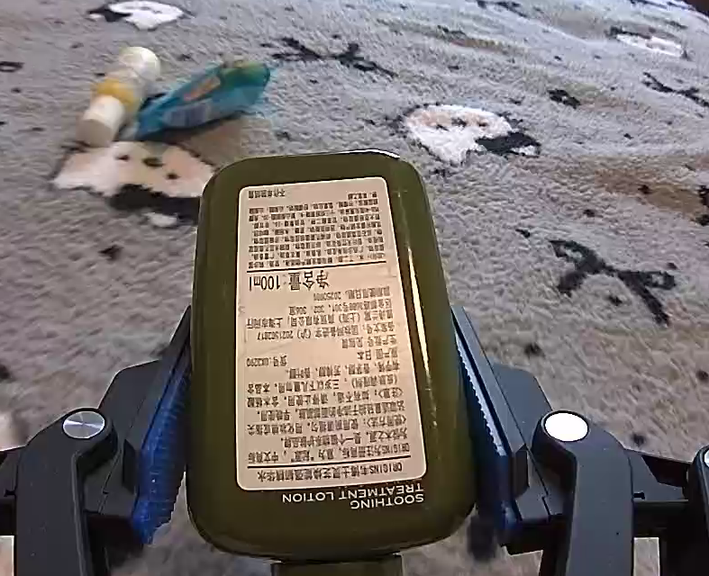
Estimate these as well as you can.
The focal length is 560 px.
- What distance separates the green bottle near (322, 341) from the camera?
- 3.8 inches
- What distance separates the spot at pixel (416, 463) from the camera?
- 3.5 inches
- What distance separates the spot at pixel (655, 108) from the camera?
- 17.4 inches
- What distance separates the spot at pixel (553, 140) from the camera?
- 14.7 inches
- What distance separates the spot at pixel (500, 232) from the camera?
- 11.6 inches
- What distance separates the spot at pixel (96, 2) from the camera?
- 17.3 inches
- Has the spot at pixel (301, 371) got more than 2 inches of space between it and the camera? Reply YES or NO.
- YES
